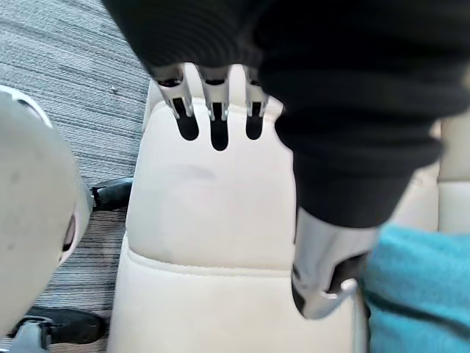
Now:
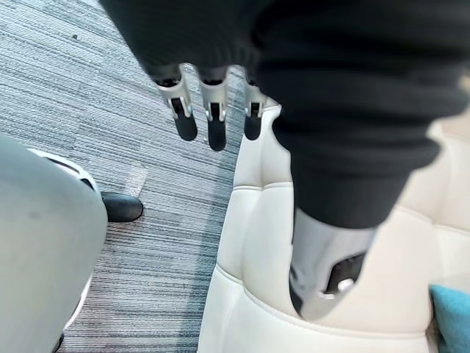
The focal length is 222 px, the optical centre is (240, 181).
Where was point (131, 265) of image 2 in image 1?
hidden
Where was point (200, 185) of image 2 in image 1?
[111, 142]
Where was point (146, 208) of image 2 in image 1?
hidden
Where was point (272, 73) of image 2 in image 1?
on the gripper
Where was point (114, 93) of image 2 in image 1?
out of view
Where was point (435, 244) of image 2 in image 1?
hidden
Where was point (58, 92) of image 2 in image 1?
out of view
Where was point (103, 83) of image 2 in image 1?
out of view
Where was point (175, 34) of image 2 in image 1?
on the gripper
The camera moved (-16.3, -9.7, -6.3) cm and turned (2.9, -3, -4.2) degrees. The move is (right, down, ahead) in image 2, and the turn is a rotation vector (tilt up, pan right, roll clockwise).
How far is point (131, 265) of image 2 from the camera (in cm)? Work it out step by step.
In image 1: hidden, so can't triangulate
Estimated depth ~ 54.6 cm
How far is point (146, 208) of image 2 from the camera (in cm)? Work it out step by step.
In image 1: hidden, so can't triangulate
Estimated depth ~ 56.9 cm
